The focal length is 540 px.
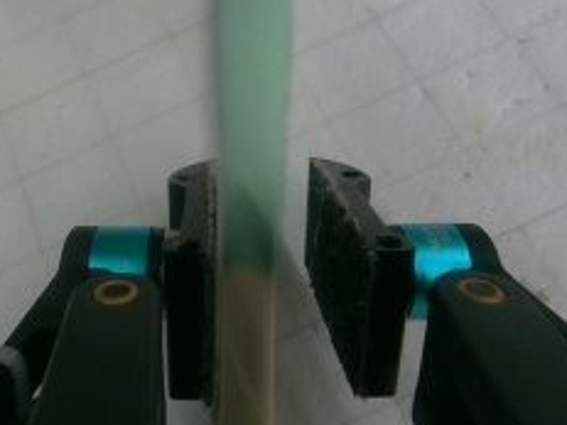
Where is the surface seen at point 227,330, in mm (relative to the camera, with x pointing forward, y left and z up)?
(95, 10, -21)

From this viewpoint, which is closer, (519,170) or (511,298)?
(511,298)

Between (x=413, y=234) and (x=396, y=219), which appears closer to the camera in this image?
(x=413, y=234)

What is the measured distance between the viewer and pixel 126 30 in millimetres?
135

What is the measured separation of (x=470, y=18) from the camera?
5.24 inches

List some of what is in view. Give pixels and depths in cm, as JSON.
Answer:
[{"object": "mint-green handle", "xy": [254, 40], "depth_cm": 13.2}]

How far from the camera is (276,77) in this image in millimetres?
129

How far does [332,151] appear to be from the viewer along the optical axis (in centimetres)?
12.4

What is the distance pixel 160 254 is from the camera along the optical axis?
0.244ft

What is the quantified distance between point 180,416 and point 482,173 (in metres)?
0.08

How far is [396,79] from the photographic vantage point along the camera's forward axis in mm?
129

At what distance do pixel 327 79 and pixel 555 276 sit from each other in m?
0.06

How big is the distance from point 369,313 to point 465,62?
0.262 ft

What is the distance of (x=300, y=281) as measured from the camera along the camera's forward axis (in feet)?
0.33

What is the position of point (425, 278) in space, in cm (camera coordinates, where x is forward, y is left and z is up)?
(7.7, -1.9, -0.9)

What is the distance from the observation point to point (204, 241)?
7.0 centimetres

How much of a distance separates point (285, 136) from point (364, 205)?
0.137 ft
